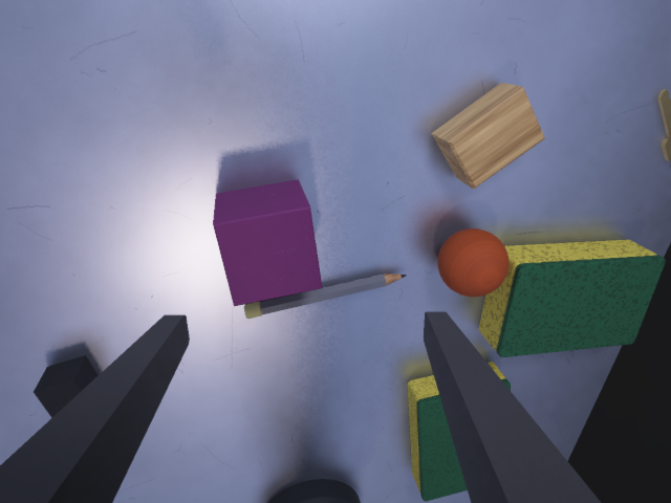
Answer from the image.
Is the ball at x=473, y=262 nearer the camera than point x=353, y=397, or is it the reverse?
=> The closer one is the ball at x=473, y=262.
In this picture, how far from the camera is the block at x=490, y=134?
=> Depth: 10.1 inches.
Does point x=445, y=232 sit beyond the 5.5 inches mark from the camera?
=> yes
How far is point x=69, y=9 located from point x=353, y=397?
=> Approximately 11.9 inches.
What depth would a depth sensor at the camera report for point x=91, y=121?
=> Approximately 9.4 inches.
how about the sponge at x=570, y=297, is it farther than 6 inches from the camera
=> yes
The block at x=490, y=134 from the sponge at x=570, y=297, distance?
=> Looks like 5.2 inches.
